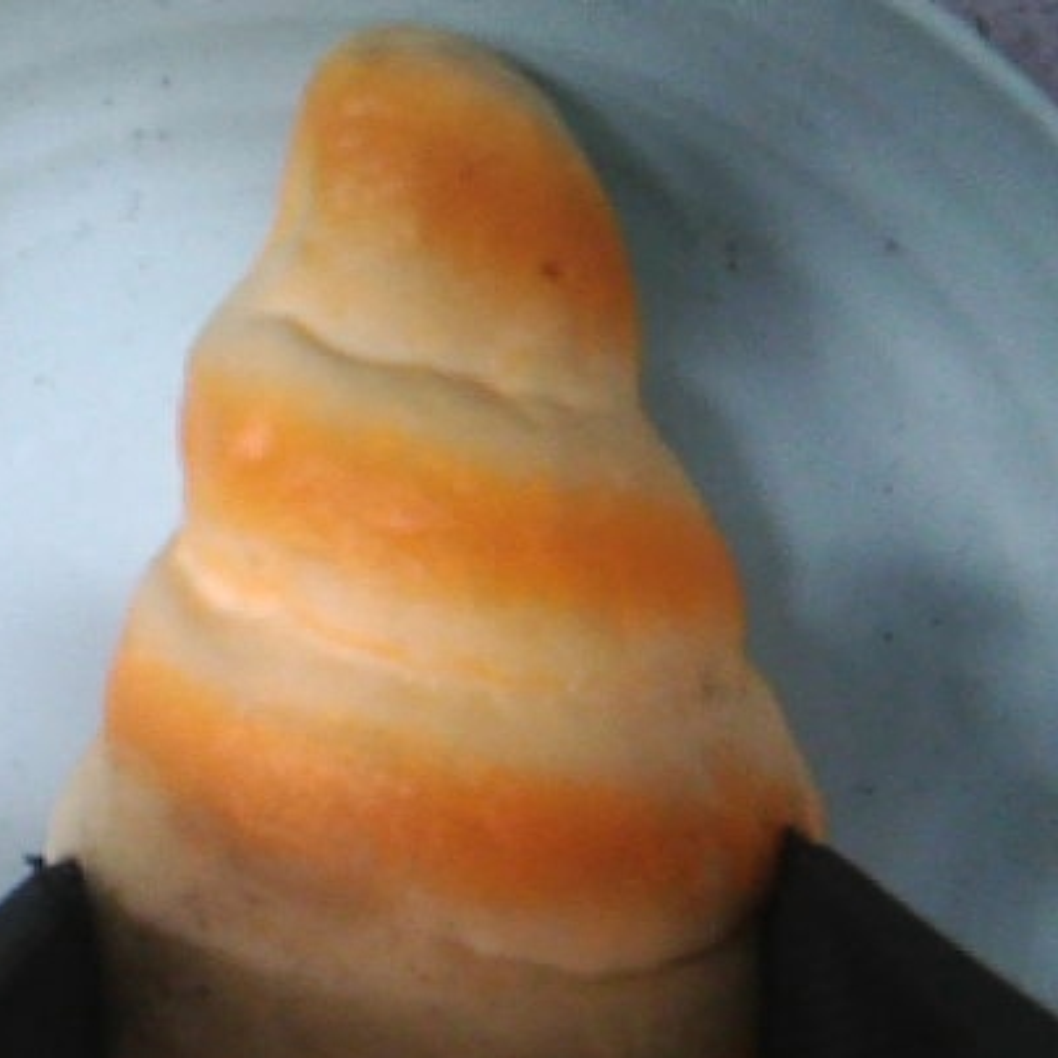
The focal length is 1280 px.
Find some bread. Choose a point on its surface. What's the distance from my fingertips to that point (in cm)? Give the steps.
Where the fingertips would meet: at (450, 948), depth ≈ 11.7 cm
Bread: at (441, 784), depth ≈ 9.6 cm
Ahead = object depth - fingertip depth = 9.6 - 11.7 = -2.1 cm
Right of the fingertips ≈ -0.1 cm
Down from the fingertips ≈ -1.8 cm
Total distance = √(ahead² + right² + down²) = √((-2.1)² + (-0.1)² + (-1.8)²) = 2.8 cm
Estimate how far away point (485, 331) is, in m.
0.104
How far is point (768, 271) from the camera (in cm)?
12.8
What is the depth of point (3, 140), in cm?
12.0
